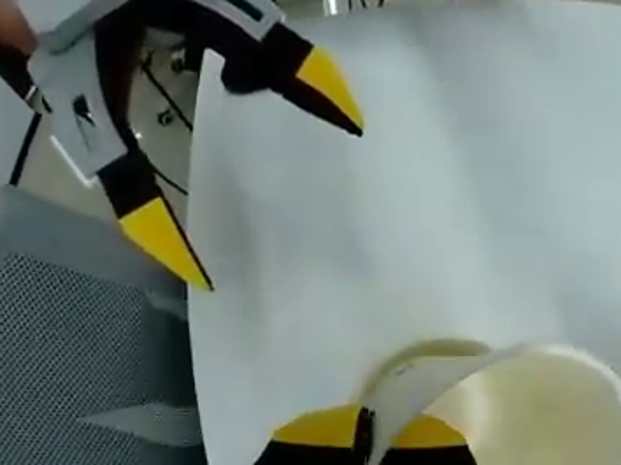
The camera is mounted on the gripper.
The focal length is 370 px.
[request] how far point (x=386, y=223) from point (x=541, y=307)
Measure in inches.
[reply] 5.2
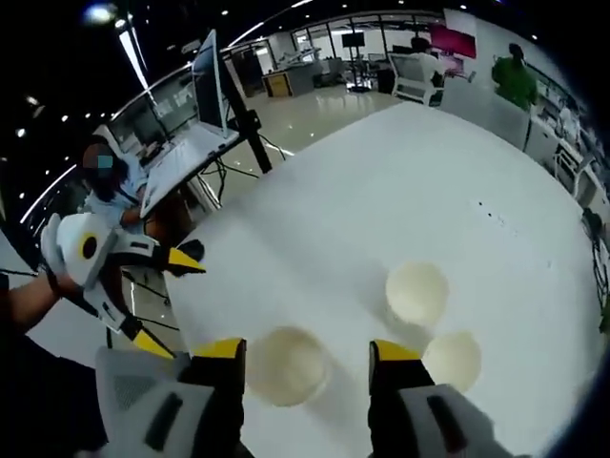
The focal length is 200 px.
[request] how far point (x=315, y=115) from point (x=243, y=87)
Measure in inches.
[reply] 132.6
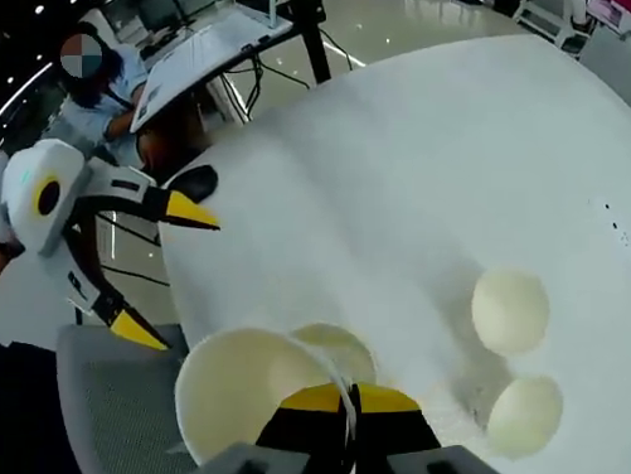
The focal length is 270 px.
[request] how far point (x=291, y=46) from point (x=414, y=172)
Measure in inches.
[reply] 93.6
